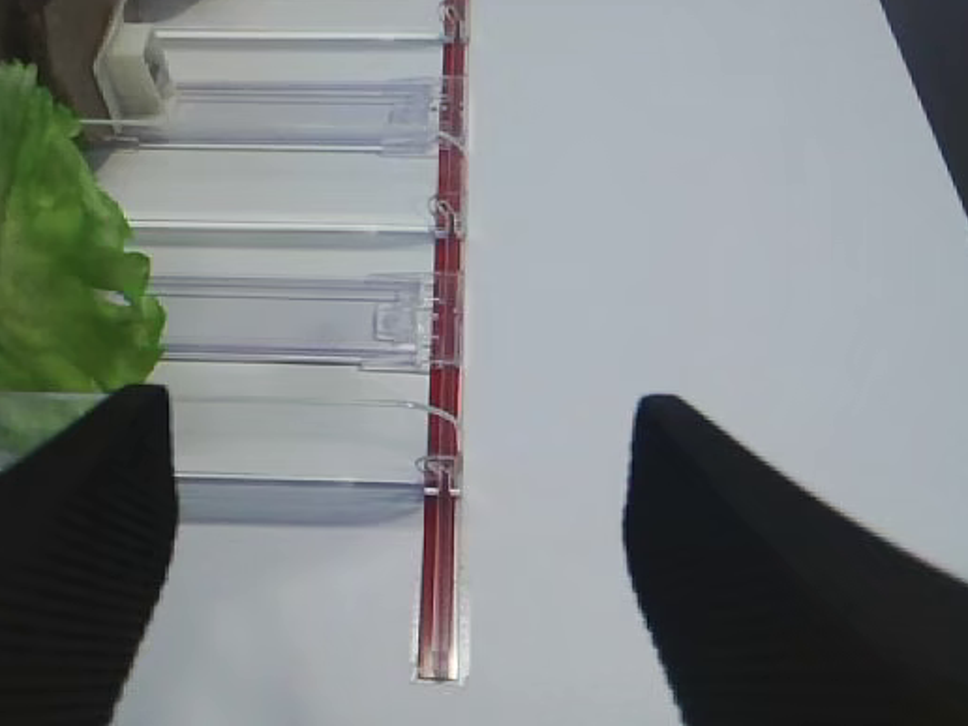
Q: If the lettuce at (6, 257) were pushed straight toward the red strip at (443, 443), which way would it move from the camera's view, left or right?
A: right
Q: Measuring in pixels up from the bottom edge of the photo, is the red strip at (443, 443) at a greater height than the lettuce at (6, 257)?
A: no
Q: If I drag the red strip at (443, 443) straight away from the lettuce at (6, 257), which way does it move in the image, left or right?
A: right
